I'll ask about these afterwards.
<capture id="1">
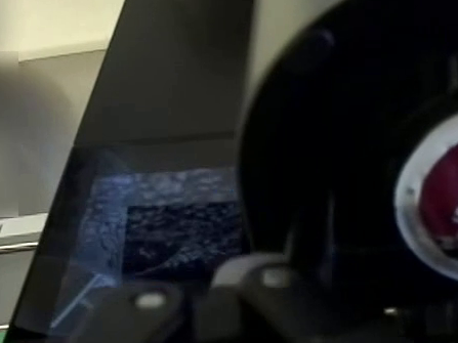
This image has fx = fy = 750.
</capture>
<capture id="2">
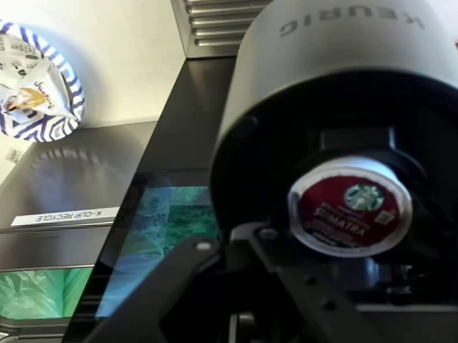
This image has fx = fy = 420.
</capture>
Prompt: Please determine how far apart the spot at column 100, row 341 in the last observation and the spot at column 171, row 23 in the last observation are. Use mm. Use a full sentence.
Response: The direct distance between the spot at column 100, row 341 in the last observation and the spot at column 171, row 23 in the last observation works out to 399 mm.

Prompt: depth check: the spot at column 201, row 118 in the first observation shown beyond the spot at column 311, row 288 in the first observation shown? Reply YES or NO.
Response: YES.

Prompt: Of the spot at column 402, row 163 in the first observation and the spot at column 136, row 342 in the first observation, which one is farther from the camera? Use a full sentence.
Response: Of the spot at column 136, row 342 in the first observation and the spot at column 402, row 163 in the first observation, the one with the larger depth is the spot at column 402, row 163 in the first observation.

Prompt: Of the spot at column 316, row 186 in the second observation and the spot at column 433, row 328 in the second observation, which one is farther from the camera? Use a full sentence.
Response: Seen from the camera, of the spot at column 433, row 328 in the second observation and the spot at column 316, row 186 in the second observation the further one is the spot at column 316, row 186 in the second observation.

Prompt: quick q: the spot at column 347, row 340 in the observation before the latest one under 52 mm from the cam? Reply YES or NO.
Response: NO.

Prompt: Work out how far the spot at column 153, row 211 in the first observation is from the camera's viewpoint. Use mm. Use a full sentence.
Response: The depth of the spot at column 153, row 211 in the first observation is 262 mm.

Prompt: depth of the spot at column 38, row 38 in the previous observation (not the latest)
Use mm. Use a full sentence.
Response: The range from the camera to the spot at column 38, row 38 in the previous observation (not the latest) is 512 mm.

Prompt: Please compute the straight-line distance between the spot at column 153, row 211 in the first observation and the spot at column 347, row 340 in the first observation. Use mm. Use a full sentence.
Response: As the crow flies, the spot at column 153, row 211 in the first observation to the spot at column 347, row 340 in the first observation is 171 mm.

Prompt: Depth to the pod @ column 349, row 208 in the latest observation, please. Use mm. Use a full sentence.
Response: The camera sees the pod @ column 349, row 208 in the latest observation at a depth of 158 mm.

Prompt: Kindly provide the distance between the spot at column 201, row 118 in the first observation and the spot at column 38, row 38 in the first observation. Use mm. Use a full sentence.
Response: The estimated distance from the spot at column 38, row 38 in the first observation to the spot at column 201, row 118 in the first observation is 257 mm.

